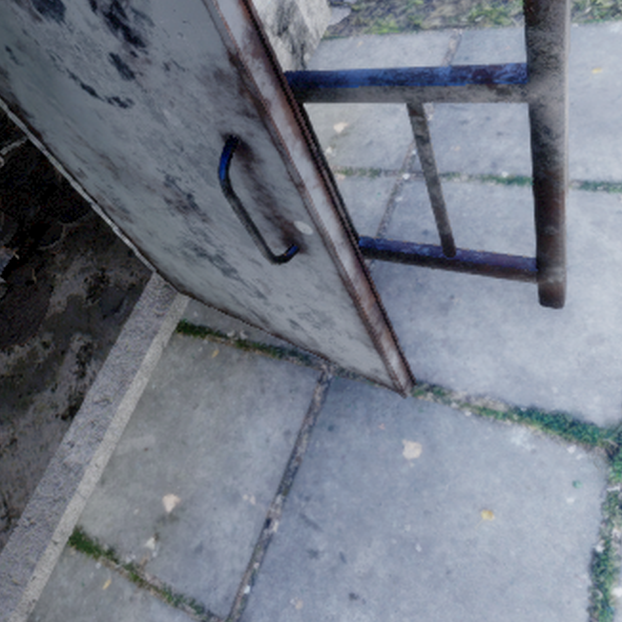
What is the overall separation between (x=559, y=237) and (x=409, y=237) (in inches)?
31.4

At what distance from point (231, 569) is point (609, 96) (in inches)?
97.1

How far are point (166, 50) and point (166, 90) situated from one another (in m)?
0.14

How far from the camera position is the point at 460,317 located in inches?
97.1

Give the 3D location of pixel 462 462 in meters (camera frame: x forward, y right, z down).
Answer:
(2.21, 0.49, 0.50)

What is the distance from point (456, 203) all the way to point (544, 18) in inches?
55.2

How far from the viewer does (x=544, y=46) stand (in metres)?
1.41

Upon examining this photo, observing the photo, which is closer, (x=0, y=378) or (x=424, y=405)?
(x=424, y=405)

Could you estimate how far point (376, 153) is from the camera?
3.01 m

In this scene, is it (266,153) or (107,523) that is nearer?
(266,153)

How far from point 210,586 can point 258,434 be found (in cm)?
57

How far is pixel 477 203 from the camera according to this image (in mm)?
2699

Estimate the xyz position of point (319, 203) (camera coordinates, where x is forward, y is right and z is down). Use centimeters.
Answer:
(136, 1, -24)

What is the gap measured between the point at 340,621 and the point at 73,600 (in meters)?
1.05

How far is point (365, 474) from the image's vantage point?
2.28m

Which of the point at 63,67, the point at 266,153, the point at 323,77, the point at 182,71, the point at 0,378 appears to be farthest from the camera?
the point at 0,378

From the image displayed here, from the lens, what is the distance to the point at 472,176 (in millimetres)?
2777

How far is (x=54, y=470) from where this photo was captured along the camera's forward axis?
8.32 ft

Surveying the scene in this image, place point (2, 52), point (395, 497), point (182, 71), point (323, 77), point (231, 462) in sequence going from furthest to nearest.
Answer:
point (231, 462) → point (395, 497) → point (323, 77) → point (2, 52) → point (182, 71)

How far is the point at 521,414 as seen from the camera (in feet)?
7.33

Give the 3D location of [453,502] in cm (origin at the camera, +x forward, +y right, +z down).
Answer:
(216, 45, 62)

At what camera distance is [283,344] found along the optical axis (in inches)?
104

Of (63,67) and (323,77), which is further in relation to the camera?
(323,77)
